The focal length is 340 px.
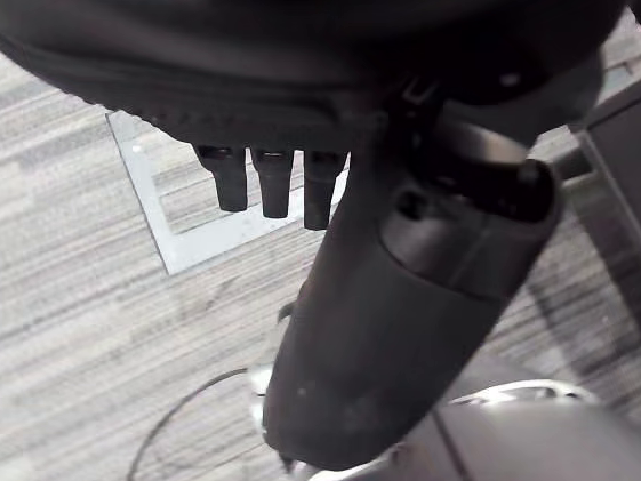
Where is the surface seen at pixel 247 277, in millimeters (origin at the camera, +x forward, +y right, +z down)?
(620, -132, 66)

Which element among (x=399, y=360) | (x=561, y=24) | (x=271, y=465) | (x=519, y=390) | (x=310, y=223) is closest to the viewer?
(x=561, y=24)

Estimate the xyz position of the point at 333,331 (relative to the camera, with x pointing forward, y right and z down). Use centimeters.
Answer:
(7.9, 0.3, 2.1)

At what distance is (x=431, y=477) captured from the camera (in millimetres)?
142

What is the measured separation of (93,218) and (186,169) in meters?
0.189

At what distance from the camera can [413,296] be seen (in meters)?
0.063

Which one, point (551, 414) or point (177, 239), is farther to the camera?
point (177, 239)

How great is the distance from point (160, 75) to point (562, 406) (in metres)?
0.196

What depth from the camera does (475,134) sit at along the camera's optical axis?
2.11 inches

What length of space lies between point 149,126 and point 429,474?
2.303 feet

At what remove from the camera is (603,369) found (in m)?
0.623

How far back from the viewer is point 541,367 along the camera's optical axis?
0.621 meters

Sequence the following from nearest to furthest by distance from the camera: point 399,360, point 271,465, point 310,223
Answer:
point 399,360
point 310,223
point 271,465

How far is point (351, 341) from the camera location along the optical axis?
0.076 m

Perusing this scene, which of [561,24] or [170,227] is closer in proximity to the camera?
[561,24]

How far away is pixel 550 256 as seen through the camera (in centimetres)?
64.1

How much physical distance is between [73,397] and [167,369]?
16.3 centimetres

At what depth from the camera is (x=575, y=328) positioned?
631 millimetres

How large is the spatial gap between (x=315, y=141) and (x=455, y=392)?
153 mm

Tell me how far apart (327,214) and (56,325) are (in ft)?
2.200

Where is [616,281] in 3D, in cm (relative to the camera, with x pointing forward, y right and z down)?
(63.4, 54.1, 7.5)

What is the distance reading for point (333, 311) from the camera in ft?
0.256

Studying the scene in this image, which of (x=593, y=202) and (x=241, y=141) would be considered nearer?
(x=241, y=141)
